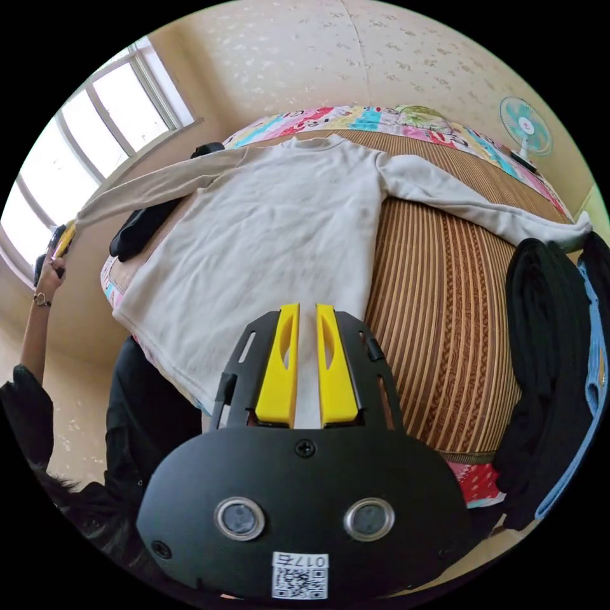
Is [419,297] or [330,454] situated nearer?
[330,454]

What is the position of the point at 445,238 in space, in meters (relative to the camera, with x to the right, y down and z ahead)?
(0.247, -0.130, 0.243)

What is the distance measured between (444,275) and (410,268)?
0.06 meters

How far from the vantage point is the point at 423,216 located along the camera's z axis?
10.66 inches

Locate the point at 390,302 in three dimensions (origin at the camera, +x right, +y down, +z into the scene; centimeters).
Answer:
(11.3, -1.2, 22.4)

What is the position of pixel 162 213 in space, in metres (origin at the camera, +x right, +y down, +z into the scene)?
(-0.588, -0.398, 0.517)

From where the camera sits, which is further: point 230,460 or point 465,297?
point 465,297

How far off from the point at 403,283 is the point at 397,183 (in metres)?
0.25

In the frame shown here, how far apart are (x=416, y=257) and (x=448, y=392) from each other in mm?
200

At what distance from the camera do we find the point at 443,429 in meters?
0.14

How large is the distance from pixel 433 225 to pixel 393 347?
246 millimetres

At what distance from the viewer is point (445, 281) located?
0.710 feet

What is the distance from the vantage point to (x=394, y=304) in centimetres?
22.2

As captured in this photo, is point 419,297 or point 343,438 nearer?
point 343,438

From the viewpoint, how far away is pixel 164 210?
0.52m

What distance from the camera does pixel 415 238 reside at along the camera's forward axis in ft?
0.84

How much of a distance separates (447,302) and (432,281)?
3.8 cm

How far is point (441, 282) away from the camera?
21.8 centimetres

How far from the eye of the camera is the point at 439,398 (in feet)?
0.54

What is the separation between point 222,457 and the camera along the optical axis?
0.130 ft

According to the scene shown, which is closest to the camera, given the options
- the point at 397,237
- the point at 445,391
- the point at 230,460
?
the point at 230,460

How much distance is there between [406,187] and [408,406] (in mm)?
409

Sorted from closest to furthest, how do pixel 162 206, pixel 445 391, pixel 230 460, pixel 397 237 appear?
pixel 230 460, pixel 445 391, pixel 397 237, pixel 162 206
